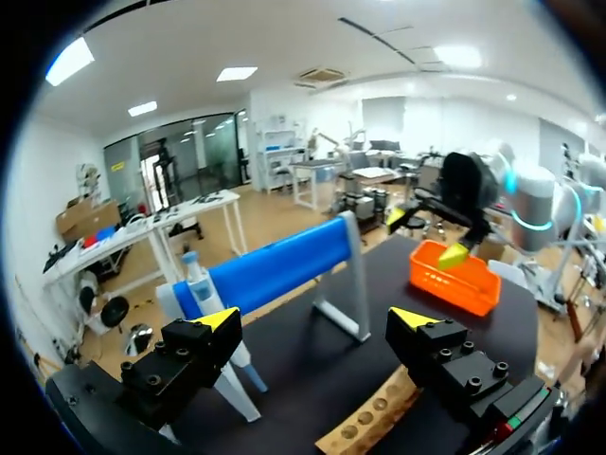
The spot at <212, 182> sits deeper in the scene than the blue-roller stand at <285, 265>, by sixteen feet.
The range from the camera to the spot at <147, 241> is nine feet.
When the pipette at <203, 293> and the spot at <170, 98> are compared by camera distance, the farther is the spot at <170, 98>.
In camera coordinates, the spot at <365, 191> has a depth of ten feet.
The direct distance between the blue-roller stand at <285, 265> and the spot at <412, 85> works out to sixteen feet.
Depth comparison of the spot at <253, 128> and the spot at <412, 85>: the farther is the spot at <253, 128>.
